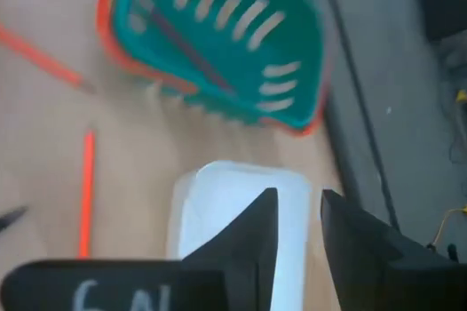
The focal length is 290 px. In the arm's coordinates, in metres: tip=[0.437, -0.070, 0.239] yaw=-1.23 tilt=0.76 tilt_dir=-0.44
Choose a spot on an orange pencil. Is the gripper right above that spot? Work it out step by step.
Orange pencil: pixel (90, 137)
Going straight down, the gripper lands at: (156, 204)
Error right in the picture: about -0.068 m
Error up in the picture: about 0.066 m
Picture right, in the arm's axes = (cos(yaw), sin(yaw)) = (cos(-1.23), sin(-1.23)) = (0.334, -0.942)
Picture up, in the arm's axes = (-sin(yaw), cos(yaw)) = (0.942, 0.334)
Move = error right * picture right + error up * picture up = -0.068 * (0.334, -0.942) + 0.066 * (0.942, 0.334) = (0.039, 0.086) m
New position = tip + move = (0.437, -0.070) + (0.039, 0.086) = (0.476, 0.016) m
Length of the move = sqrt(0.039^2 + 0.086^2) = 0.094 m
Lined up (within 0.02 m)? 0.094 >= 0.02, so no
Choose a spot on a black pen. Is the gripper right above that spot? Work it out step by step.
Black pen: pixel (6, 219)
Going straight down, the gripper lands at: (156, 204)
Error right in the picture: about -0.121 m
Error up in the picture: about -0.012 m
Picture right, in the arm's axes = (cos(yaw), sin(yaw)) = (cos(-1.23), sin(-1.23)) = (0.334, -0.942)
Picture up, in the arm's axes = (-sin(yaw), cos(yaw)) = (0.942, 0.334)
Move = error right * picture right + error up * picture up = -0.121 * (0.334, -0.942) + (-0.012) * (0.942, 0.334) = (-0.052, 0.110) m
New position = tip + move = (0.437, -0.070) + (-0.052, 0.110) = (0.385, 0.040) m
Length of the move = sqrt((-0.052)^2 + 0.110^2) = 0.122 m
Lined up (within 0.02 m)? 0.122 >= 0.02, so no
